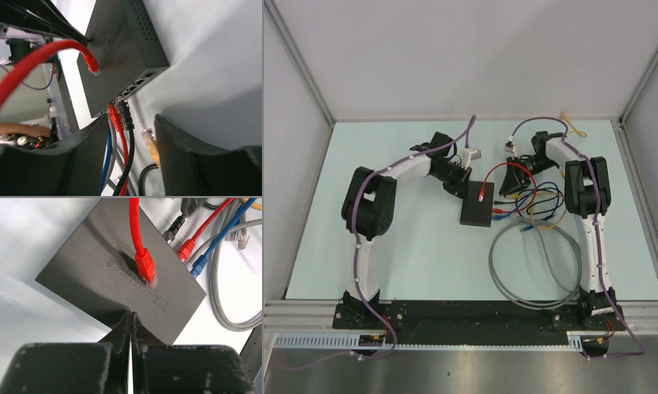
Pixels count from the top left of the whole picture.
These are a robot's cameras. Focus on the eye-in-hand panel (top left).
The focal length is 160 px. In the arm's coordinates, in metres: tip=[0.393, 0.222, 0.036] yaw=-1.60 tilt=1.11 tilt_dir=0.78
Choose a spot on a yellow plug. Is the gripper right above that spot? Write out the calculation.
Yellow plug: pixel (149, 141)
Spot straight below the gripper: (148, 113)
Gap right in the picture ≈ 0.019 m
Gap up in the picture ≈ -0.018 m
Picture right, in the arm's axes = (cos(yaw), sin(yaw)) = (cos(-1.60), sin(-1.60)) = (-0.029, -1.000)
Picture up, in the arm's axes = (-sin(yaw), cos(yaw)) = (1.000, -0.029)
Move = gap right × picture right + gap up × picture up = 0.019 × (-0.029, -1.000) + (-0.018) × (1.000, -0.029) = (-0.019, -0.018) m
Target = tip + move = (0.393, 0.222) + (-0.019, -0.018) = (0.374, 0.204) m
Length of the move = √((-0.019)² + (-0.018)²) = 0.026 m
Lined up (within 0.02 m)? 0.026 ≥ 0.02, so no
